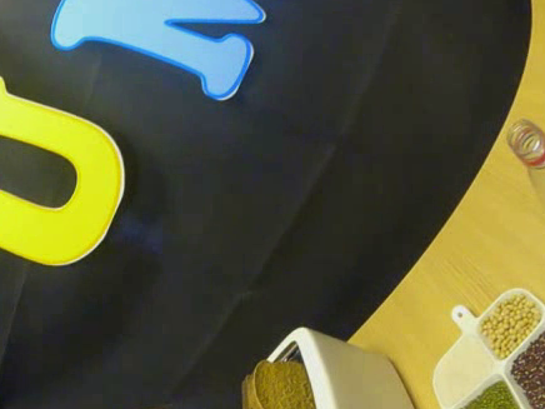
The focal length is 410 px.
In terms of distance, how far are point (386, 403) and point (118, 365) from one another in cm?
51.2

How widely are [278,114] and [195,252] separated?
0.912ft

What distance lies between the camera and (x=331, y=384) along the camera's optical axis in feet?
1.252

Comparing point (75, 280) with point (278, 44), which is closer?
point (278, 44)

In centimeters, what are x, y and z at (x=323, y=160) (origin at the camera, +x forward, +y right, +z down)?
(60.5, 7.9, -7.5)

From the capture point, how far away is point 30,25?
1.644ft

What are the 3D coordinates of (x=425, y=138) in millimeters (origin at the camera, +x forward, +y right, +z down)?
(601, 252, -127)

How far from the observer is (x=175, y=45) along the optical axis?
53.7 cm

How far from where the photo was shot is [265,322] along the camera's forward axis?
2.237 feet

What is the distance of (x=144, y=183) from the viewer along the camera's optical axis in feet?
1.953

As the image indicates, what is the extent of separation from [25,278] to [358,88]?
66.5 cm

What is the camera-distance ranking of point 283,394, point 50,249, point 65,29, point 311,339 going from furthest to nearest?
point 50,249, point 65,29, point 311,339, point 283,394

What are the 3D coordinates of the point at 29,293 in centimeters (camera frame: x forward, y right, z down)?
(60.4, -42.9, 17.3)

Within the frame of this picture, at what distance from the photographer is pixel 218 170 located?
0.600 meters

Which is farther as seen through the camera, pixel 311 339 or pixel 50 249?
pixel 50 249

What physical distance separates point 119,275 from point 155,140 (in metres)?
0.265

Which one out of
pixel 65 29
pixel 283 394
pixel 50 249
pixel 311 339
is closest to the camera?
pixel 283 394

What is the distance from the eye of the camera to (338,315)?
2.267 ft

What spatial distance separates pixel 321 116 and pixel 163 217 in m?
0.303

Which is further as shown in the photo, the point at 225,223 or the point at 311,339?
the point at 225,223

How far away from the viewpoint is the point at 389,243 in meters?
0.653

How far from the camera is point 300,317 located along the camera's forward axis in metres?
0.686

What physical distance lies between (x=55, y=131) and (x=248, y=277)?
1.329 ft
